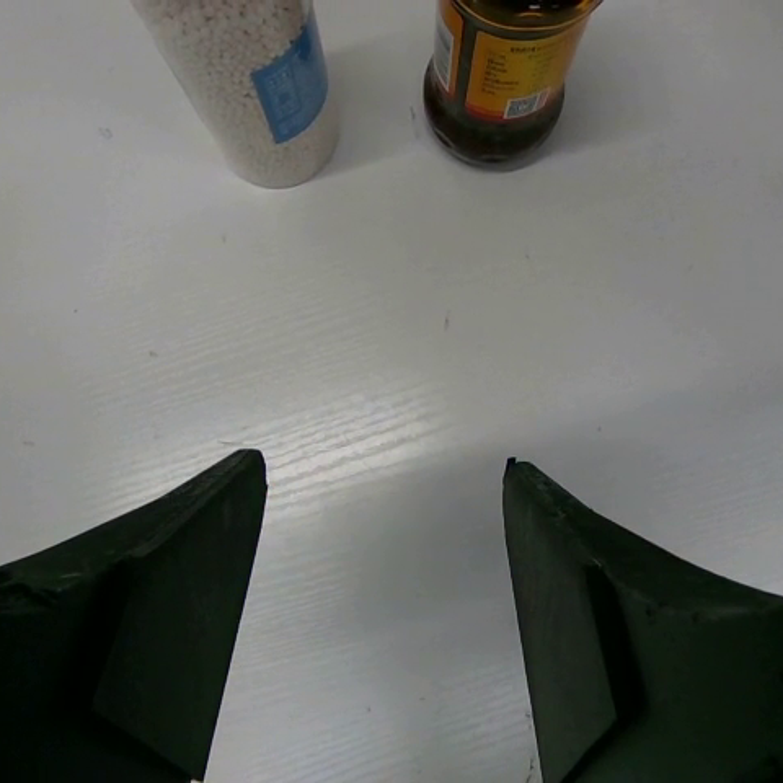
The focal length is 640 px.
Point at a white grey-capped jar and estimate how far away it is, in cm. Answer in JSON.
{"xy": [245, 57], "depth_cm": 21.8}
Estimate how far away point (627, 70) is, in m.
0.321
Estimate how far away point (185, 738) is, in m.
0.101
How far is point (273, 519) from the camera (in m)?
0.294
